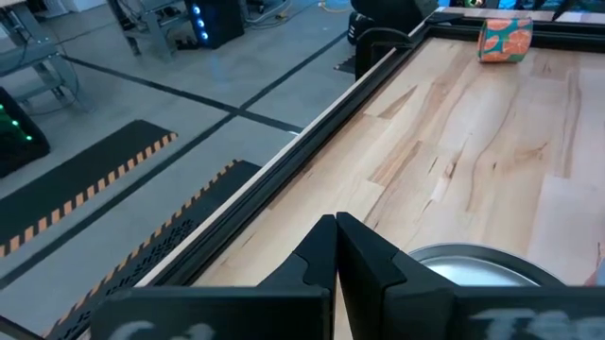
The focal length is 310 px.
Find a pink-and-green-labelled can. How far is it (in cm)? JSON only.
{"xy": [505, 36], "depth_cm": 45.8}
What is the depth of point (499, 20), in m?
0.46
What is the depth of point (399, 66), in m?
0.52
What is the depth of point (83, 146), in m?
2.10
